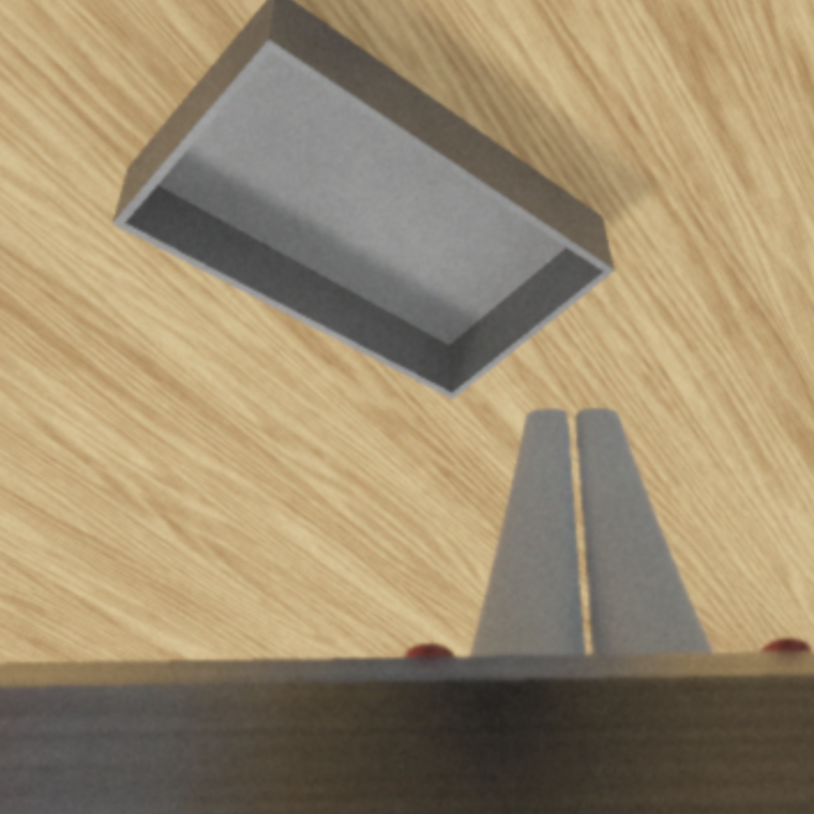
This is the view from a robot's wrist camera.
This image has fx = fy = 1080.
What lateral correction lines the TCP up with the tray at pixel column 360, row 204?
[1] 0.05 meters left
[2] 0.05 meters right
Answer:
1
Relative to my gripper, is the spot at pixel column 649, row 367 on the left or the right?
[1] right
[2] left
Answer:
1
I'm aiming for the spot at pixel column 125, row 448: left or right from here?
[1] left
[2] right
Answer:
1
Please estimate how far the spot at pixel column 649, row 367 lies ahead of the gripper tips along its pointing axis.
[1] 0.05 meters
[2] 0.09 meters
[3] 0.03 meters
[4] 0.14 meters
Answer:
4
How far into the scene is the tray, counting from the camera?
[1] 0.29 meters
[2] 0.70 meters
[3] 0.45 meters
[4] 1.10 meters
Answer:
1
